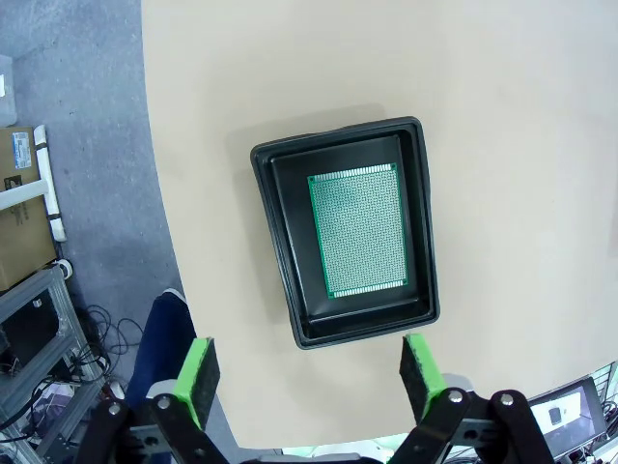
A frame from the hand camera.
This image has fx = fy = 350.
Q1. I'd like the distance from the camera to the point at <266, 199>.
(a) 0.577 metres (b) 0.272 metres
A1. (b)

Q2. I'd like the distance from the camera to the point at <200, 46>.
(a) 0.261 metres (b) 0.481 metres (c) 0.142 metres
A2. (a)

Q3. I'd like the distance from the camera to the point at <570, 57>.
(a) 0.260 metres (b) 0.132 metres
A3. (a)

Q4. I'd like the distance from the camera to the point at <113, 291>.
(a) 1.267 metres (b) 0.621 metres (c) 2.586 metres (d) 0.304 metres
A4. (a)

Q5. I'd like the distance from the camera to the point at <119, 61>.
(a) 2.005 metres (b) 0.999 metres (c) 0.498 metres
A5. (b)

